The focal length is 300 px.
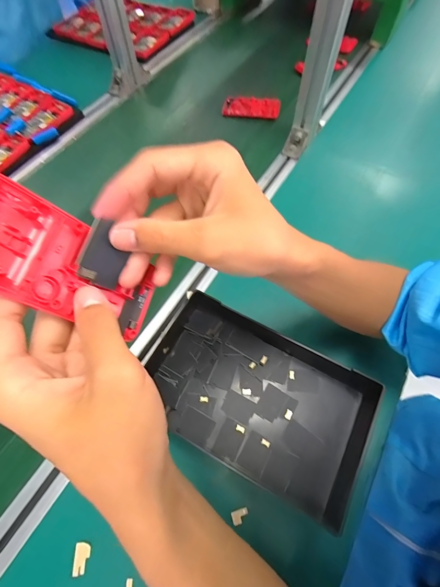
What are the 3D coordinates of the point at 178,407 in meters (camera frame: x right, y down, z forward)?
(-0.051, 0.139, 0.370)

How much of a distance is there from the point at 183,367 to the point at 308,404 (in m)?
0.164

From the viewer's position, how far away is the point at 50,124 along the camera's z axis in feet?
2.081

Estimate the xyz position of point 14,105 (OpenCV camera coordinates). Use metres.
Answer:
(-0.454, -0.416, 0.670)

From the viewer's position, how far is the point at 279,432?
36.3 centimetres

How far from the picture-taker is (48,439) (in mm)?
150

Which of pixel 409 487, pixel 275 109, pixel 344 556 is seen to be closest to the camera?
pixel 344 556

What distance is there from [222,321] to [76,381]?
262 millimetres

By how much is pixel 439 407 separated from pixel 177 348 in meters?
0.395

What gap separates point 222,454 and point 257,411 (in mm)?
65

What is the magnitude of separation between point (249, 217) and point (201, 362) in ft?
0.798

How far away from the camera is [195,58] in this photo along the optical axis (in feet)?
2.855

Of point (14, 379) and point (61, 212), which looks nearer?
point (14, 379)

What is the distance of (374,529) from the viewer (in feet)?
1.182

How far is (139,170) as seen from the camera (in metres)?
0.184

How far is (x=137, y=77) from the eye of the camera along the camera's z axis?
735 mm

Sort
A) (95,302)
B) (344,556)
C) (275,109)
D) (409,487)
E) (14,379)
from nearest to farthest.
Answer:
(14,379)
(95,302)
(344,556)
(409,487)
(275,109)

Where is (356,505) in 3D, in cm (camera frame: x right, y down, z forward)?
(15.4, 23.8, 34.1)

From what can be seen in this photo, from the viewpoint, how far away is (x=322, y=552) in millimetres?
318

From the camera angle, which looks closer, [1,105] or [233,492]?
[233,492]

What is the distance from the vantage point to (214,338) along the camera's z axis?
1.327 feet

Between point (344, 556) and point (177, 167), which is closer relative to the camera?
point (177, 167)

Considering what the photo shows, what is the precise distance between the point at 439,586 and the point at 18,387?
0.461 meters
